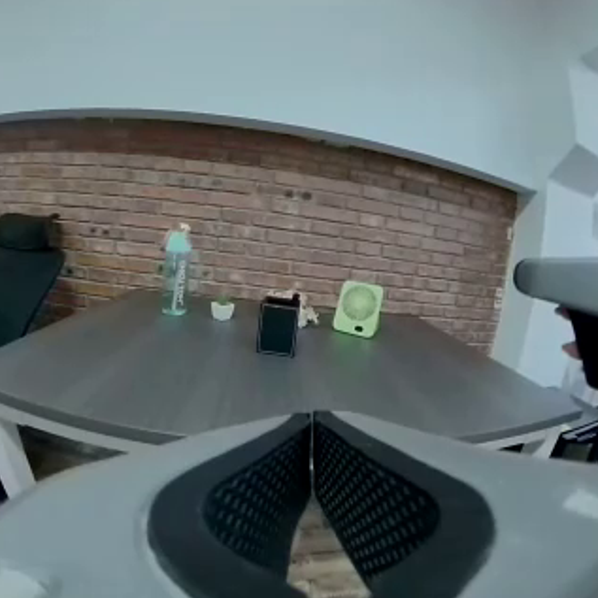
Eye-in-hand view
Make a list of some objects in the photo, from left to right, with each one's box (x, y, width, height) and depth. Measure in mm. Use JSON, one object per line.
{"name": "clear teal water bottle", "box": [162, 223, 30, 92], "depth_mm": 789}
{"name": "black box", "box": [257, 294, 43, 63], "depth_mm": 637}
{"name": "green square fan", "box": [332, 281, 53, 57], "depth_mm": 893}

